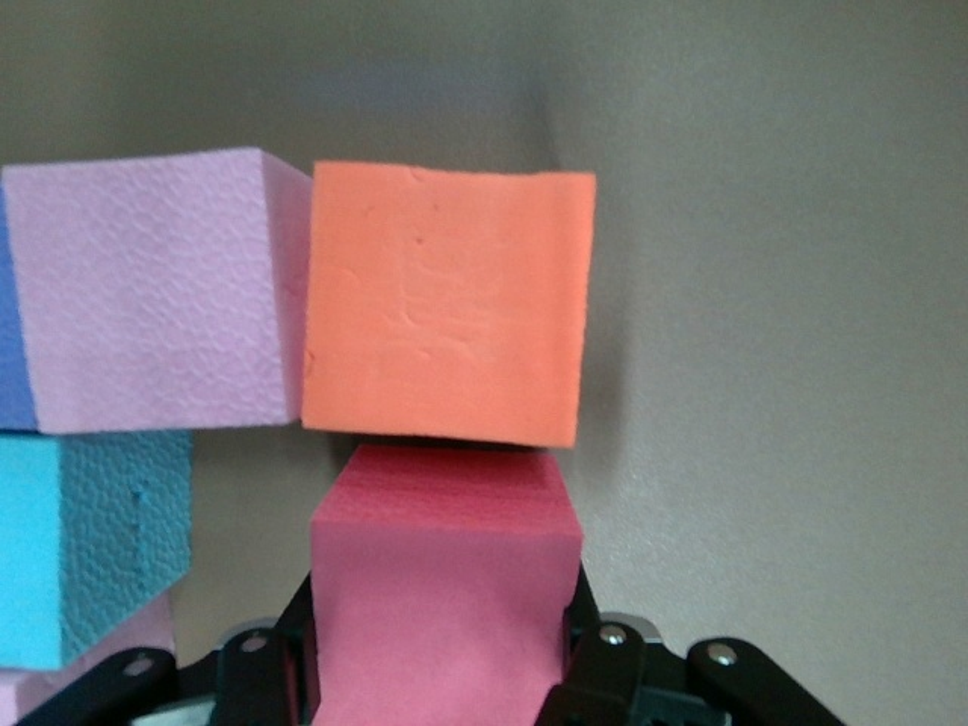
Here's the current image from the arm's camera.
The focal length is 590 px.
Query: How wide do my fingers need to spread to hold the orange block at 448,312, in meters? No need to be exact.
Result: 0.06 m.
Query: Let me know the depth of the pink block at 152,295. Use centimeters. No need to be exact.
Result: 13 cm.
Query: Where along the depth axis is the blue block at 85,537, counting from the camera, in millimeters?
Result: 149 mm.
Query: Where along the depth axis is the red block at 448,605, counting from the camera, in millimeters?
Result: 122 mm.
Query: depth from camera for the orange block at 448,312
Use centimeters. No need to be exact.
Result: 13 cm.
